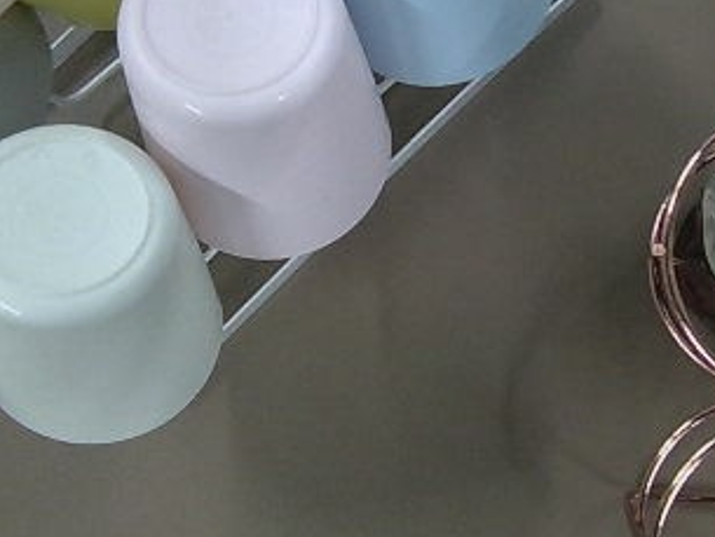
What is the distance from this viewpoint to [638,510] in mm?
404

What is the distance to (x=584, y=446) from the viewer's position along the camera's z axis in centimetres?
41.1

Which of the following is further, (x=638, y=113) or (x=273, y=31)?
(x=638, y=113)

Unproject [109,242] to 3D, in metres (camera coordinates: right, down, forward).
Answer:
(-0.062, -0.007, 0.284)

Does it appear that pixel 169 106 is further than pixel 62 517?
No

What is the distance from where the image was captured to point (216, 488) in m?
0.440

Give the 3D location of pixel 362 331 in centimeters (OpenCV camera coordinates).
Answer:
(0.2, 2.5, 43.1)

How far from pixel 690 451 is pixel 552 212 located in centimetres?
10.6

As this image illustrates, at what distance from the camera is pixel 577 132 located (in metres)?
0.418

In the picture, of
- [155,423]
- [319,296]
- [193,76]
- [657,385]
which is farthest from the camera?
[319,296]

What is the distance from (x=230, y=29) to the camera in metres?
0.278

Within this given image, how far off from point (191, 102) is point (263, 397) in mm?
183

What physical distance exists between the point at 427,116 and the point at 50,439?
0.653ft

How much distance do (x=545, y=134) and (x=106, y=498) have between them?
0.741 ft

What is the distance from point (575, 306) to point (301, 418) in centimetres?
11.6

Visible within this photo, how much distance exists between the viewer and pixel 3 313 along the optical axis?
0.921 feet

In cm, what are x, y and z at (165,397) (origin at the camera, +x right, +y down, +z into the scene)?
(-5.6, 3.8, 33.3)

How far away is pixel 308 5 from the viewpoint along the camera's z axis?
0.916ft

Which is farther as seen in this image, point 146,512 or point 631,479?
point 146,512

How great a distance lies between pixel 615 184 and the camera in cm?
41.4

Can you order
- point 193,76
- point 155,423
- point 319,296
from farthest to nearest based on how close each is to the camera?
point 319,296, point 155,423, point 193,76

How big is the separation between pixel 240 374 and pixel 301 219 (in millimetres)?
128

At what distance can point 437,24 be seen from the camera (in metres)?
0.311
